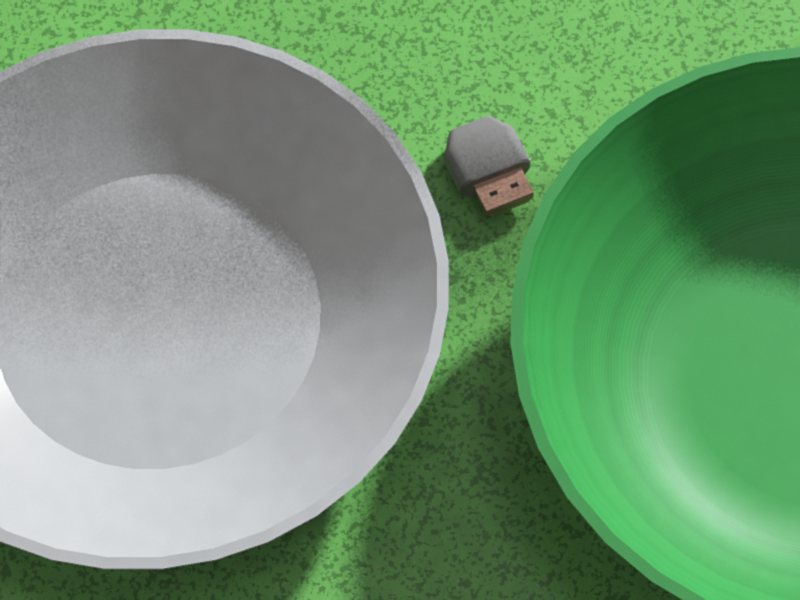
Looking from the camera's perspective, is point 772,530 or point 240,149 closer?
point 772,530

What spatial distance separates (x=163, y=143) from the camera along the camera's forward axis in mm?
628

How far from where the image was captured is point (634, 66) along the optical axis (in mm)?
647

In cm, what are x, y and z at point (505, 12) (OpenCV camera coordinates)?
(3.0, -8.2, 65.5)

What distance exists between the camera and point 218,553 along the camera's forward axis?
0.560 metres

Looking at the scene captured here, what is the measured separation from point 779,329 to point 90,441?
7.19 inches

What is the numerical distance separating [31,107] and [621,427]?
0.181 metres

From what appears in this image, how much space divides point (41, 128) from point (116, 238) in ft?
0.119

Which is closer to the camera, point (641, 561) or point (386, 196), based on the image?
point (641, 561)

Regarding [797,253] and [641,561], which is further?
[797,253]

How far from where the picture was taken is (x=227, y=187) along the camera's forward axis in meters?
0.626

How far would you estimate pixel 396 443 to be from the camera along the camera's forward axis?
23.54 inches

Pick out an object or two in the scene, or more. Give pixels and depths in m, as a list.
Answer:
- plug [489,164]: 0.623 m

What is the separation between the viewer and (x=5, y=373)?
23.74 inches

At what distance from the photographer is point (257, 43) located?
2.044 feet

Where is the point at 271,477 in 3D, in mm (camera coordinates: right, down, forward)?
(-32, 45, 580)

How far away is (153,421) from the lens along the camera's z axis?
1.958ft

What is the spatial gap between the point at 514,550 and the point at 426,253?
3.14 inches
